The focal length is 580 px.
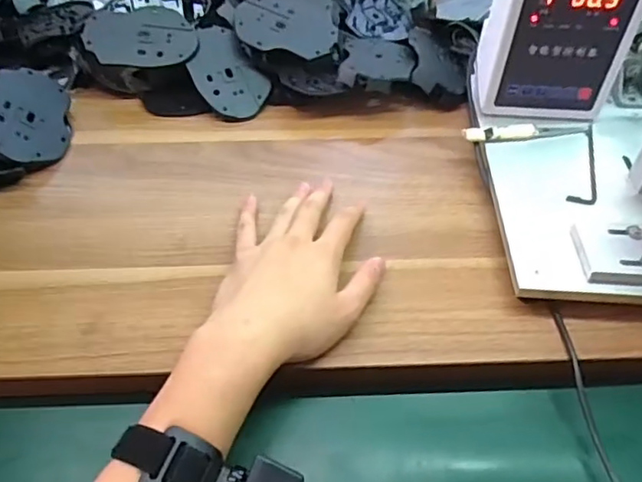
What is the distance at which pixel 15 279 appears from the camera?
42.8 centimetres

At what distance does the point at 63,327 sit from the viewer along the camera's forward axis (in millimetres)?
400

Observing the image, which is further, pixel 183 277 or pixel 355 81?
pixel 355 81

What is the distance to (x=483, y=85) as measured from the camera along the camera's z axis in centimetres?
54.8

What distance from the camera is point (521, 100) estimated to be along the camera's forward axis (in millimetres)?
535

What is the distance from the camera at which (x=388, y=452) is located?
37.2 cm

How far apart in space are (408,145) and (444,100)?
0.071 meters

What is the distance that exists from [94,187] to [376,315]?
10.92 inches

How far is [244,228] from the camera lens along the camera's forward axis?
45.2cm

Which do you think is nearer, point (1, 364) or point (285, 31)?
point (1, 364)

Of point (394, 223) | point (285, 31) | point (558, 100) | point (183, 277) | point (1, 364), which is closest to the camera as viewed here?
point (1, 364)

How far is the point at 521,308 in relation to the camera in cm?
42.6

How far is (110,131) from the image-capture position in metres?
0.558

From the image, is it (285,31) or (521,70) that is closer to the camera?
(521,70)

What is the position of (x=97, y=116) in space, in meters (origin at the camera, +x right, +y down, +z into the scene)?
(-0.226, -0.126, 0.575)

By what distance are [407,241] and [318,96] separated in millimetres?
200

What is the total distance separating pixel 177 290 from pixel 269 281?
0.086 m

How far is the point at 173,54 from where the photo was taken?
57.6 cm

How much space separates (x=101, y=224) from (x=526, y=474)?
0.368m

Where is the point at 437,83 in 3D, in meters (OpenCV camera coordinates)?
(0.115, -0.157, 0.578)

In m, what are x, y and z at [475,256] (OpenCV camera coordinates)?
(0.120, 0.012, 0.457)

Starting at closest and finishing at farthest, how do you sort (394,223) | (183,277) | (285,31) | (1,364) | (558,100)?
1. (1,364)
2. (183,277)
3. (394,223)
4. (558,100)
5. (285,31)

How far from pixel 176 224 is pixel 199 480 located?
234 millimetres
